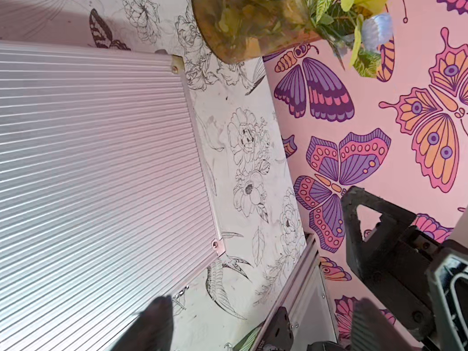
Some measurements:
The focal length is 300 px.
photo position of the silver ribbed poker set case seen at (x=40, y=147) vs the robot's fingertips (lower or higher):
Higher.
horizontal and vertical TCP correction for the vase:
1.9 centimetres left, 5.6 centimetres up.
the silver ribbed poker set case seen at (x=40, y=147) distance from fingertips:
18.6 centimetres.
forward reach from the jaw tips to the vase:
37.4 centimetres.
